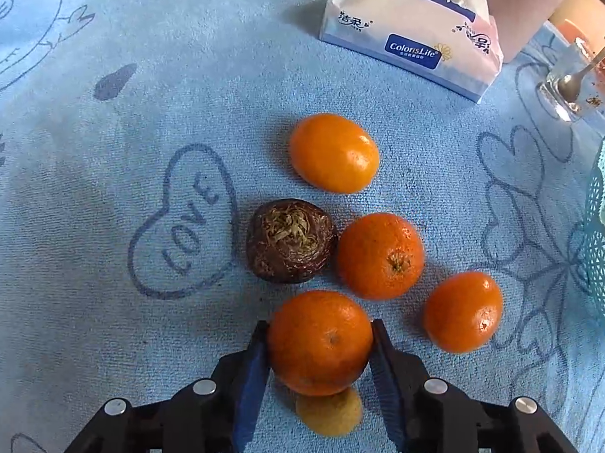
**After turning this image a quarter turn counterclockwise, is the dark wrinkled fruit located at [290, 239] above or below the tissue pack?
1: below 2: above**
1

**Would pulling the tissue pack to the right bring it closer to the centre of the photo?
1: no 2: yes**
1

